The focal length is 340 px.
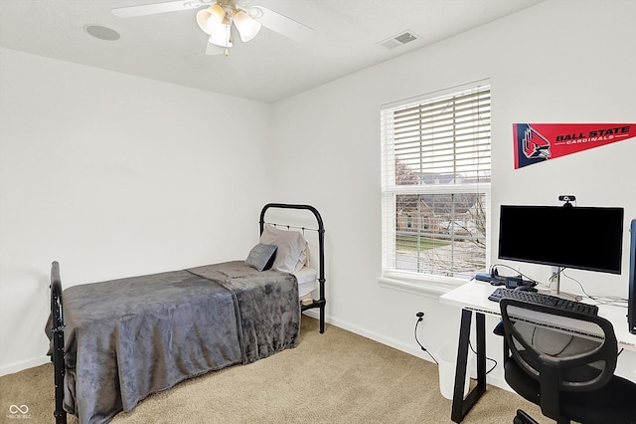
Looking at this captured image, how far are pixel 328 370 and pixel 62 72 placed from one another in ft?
11.1

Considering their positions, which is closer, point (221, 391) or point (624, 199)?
point (624, 199)

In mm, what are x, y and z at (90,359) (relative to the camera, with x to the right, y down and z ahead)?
(-1418, 921, 2148)

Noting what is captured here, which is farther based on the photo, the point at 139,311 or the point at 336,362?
the point at 336,362

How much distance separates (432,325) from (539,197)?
128 cm

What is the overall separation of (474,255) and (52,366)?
356 cm

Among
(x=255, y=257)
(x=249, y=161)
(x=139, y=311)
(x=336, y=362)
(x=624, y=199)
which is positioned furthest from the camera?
(x=249, y=161)

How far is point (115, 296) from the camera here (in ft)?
8.70

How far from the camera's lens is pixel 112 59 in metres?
2.95

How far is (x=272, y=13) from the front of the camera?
1800 millimetres

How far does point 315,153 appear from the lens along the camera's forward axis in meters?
3.83

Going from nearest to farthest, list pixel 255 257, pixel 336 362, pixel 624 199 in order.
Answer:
1. pixel 624 199
2. pixel 336 362
3. pixel 255 257

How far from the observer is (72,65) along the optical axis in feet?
9.88

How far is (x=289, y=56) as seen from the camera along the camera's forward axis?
9.61 ft

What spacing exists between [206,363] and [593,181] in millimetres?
2921

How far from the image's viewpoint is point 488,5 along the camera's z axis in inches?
86.4

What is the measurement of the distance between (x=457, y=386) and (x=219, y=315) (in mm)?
1777

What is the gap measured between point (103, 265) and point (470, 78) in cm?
352

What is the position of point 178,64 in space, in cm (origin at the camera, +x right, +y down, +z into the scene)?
(-124, -131, 306)

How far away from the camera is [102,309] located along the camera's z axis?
238 cm

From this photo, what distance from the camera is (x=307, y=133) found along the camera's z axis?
3916 millimetres

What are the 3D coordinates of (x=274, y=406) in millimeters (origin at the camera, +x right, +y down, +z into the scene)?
(-288, 1295, 2293)

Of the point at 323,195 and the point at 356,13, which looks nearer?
the point at 356,13
